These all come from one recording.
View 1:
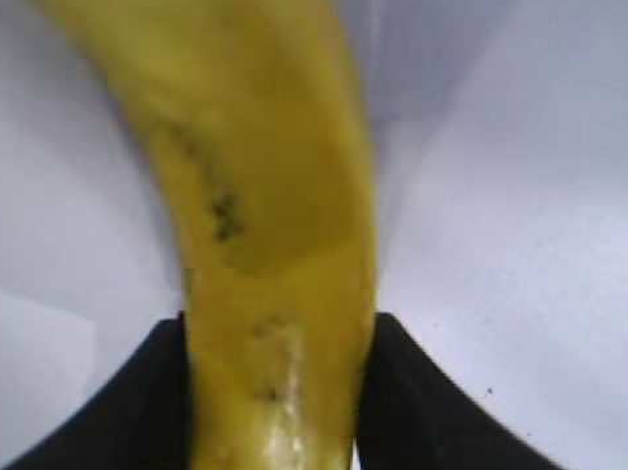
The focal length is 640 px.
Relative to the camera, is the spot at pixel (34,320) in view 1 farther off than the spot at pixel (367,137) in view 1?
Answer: Yes.
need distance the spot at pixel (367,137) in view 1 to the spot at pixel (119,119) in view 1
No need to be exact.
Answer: About 47 millimetres.
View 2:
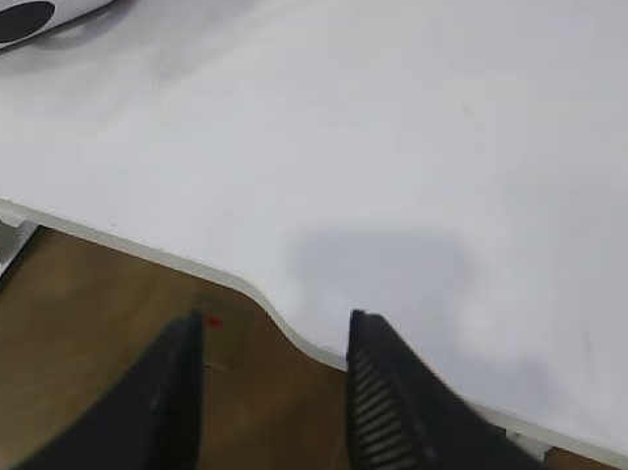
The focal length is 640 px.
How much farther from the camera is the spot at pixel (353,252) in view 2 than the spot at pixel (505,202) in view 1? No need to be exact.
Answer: 237 millimetres.
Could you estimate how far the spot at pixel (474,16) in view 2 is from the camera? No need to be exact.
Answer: About 491 millimetres.
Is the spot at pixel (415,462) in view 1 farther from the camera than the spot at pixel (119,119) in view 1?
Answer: No.
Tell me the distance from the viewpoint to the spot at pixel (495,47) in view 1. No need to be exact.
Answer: About 116 millimetres.
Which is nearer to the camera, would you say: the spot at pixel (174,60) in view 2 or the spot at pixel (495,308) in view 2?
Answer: The spot at pixel (495,308) in view 2.
